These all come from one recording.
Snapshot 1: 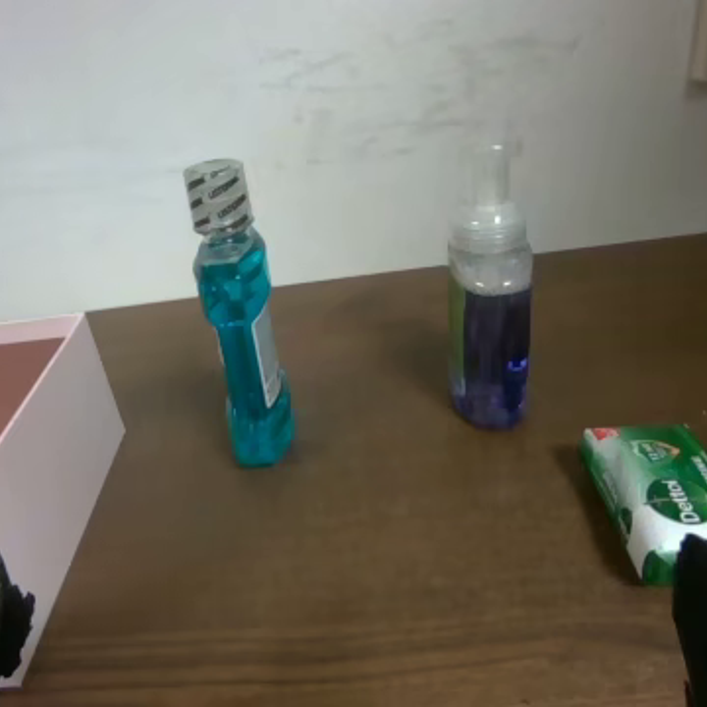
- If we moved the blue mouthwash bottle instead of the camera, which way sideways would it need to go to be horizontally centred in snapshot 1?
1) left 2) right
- 2
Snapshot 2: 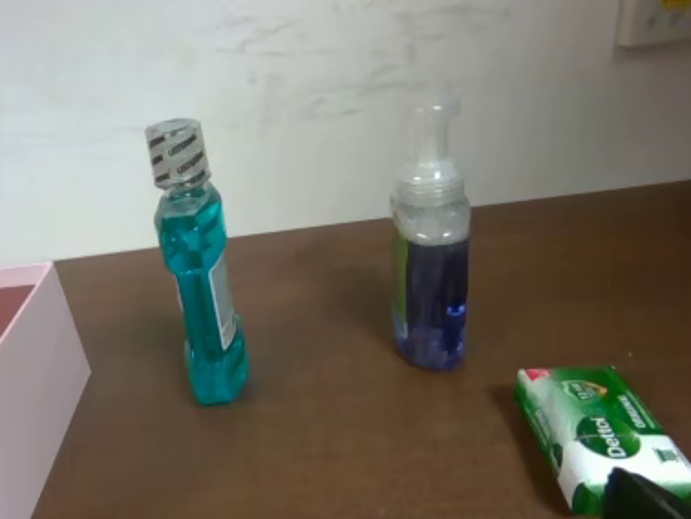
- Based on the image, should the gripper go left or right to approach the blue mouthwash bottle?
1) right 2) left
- 2
